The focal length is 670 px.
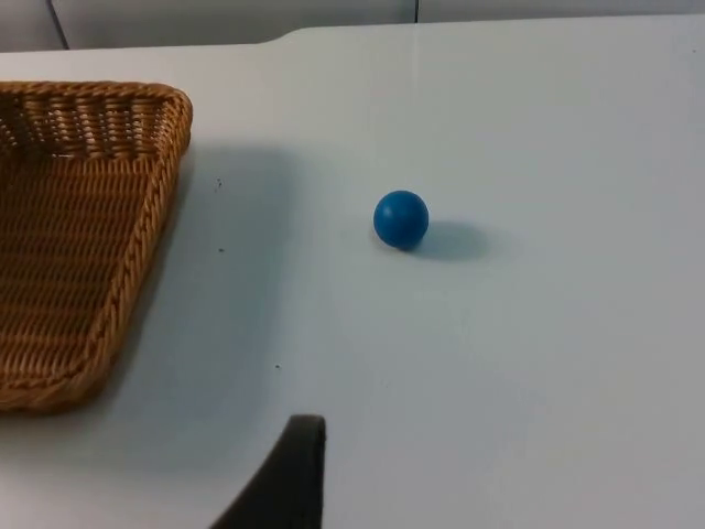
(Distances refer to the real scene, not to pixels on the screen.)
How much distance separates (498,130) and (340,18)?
27.2 centimetres

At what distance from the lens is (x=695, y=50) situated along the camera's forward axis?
2.269 ft

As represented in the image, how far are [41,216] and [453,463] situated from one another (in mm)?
377

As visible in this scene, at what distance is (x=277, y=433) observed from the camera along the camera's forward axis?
426 mm

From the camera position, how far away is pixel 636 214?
1.778ft

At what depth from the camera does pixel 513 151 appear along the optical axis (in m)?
0.598

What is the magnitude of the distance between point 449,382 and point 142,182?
30.9 cm

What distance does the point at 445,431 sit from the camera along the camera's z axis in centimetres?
42.3

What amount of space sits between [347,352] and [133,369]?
14.6cm

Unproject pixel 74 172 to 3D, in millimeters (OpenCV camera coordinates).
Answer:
(-236, -95, 578)

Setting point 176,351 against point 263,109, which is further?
point 263,109

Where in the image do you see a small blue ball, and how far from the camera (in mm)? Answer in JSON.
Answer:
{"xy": [399, 218], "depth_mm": 497}

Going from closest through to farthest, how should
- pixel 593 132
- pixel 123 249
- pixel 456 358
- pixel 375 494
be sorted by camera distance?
pixel 375 494 → pixel 456 358 → pixel 123 249 → pixel 593 132

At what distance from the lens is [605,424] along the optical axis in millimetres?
422

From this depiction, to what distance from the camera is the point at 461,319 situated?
1.573 ft

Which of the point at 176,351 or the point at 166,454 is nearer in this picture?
the point at 166,454

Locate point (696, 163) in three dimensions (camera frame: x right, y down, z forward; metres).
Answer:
(0.295, -0.103, 0.579)

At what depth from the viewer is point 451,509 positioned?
1.282ft
